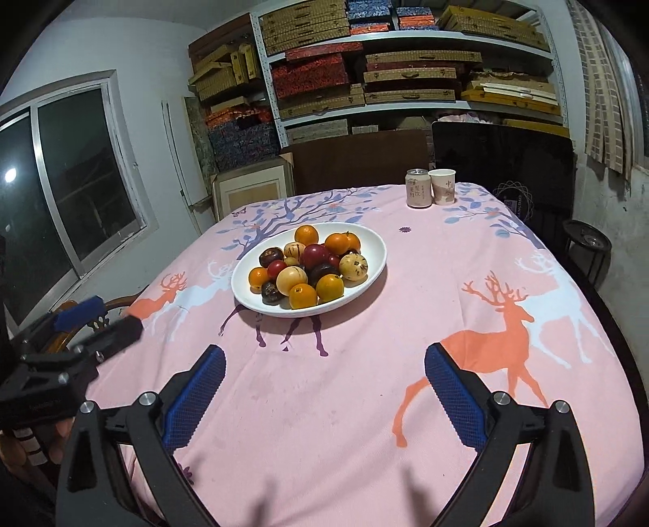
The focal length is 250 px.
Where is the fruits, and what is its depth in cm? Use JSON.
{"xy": [308, 267], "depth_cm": 36.2}
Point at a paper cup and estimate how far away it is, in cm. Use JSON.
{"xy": [443, 187], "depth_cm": 54.1}
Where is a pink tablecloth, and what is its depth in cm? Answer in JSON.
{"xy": [365, 405], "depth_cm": 21.6}
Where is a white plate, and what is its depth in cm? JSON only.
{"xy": [365, 239], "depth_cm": 43.8}
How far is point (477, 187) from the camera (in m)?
0.623
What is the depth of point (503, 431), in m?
0.047
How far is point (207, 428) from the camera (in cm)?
21.2
